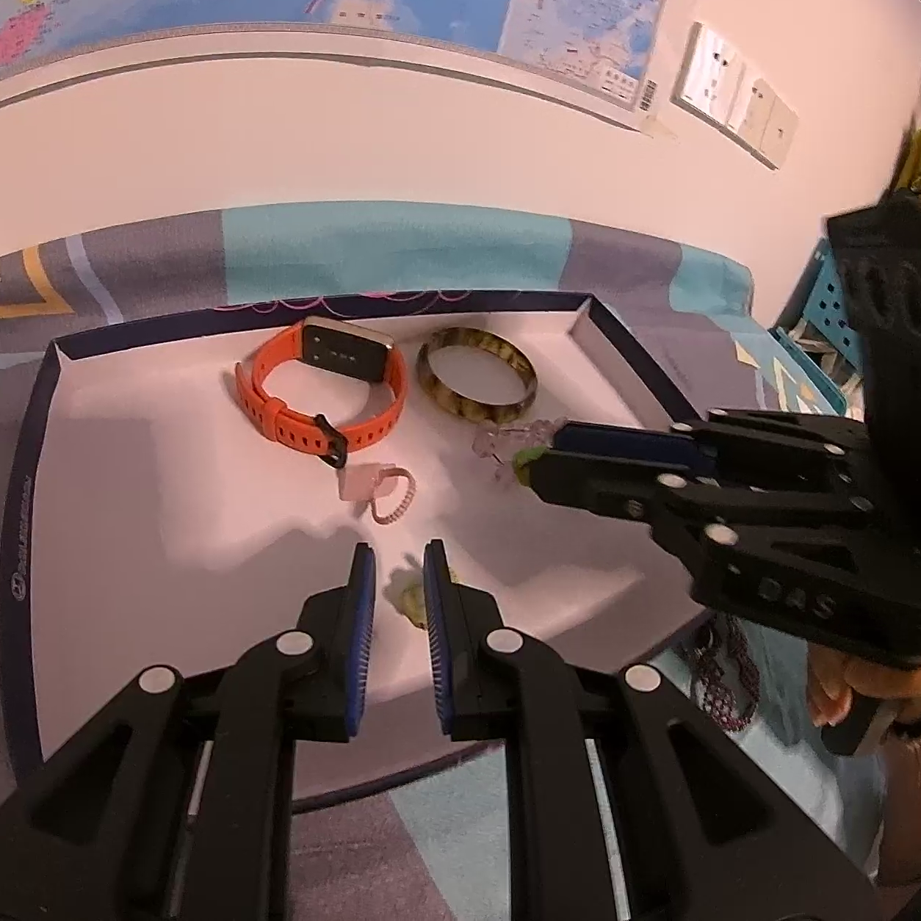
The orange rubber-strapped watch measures 0.068 m across.
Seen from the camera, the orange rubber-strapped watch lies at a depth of 0.198 m.
